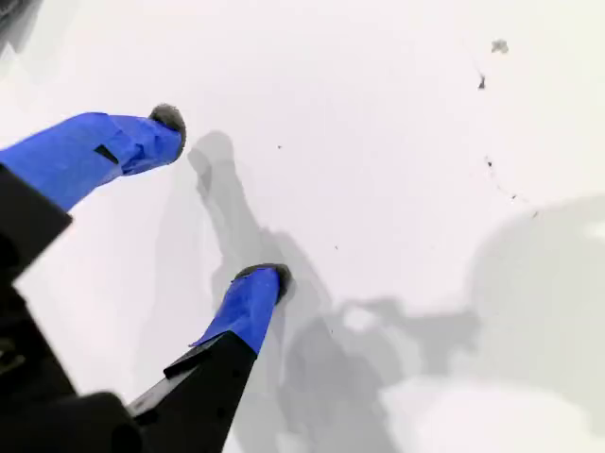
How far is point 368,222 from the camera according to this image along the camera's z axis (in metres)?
0.13

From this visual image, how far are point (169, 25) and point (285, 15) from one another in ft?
0.17

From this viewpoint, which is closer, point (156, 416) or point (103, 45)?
point (156, 416)

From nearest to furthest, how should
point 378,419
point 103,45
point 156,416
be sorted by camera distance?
point 156,416
point 378,419
point 103,45

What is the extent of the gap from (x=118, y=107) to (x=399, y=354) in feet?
0.49

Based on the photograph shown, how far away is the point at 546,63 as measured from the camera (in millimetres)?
100

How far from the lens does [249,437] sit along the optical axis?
6.76 inches

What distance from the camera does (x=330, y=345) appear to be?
144 millimetres

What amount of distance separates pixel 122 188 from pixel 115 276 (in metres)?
0.04

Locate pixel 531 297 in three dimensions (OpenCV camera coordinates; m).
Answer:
(0.057, 0.018, 0.109)

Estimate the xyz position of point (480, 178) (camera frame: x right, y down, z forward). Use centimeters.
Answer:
(4.5, -1.2, 11.1)

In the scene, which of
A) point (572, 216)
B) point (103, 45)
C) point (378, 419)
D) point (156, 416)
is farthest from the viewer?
point (103, 45)

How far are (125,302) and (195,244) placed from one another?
0.195ft

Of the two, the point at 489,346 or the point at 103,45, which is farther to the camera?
the point at 103,45

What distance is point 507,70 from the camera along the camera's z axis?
10.4cm

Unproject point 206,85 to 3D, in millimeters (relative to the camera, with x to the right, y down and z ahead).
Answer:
(-36, -50, 153)

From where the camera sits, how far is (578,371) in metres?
0.11

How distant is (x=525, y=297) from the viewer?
0.11 m

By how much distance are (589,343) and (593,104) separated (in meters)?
0.06

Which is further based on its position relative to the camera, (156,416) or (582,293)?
(582,293)

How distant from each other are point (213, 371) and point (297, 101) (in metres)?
0.09

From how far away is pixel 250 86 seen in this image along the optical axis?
0.14 meters

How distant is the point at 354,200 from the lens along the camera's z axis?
0.13m
